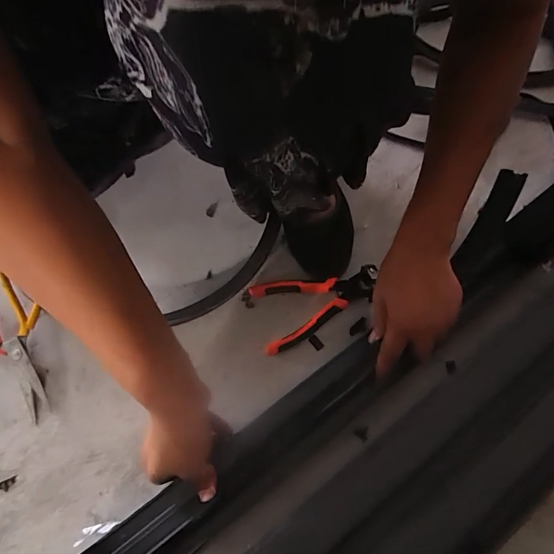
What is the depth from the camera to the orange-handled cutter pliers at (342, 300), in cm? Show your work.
Opposite edges: (266, 353), (376, 266)
True span across the view ≈ 17.7 cm
Span in the image = √((376 - 266)² + (353 - 266)²) = 140 px
Focal length ≈ 390 px
Depth = focal length × true span / span in the image = 390 × 17.7 / 140 = 49.3 cm
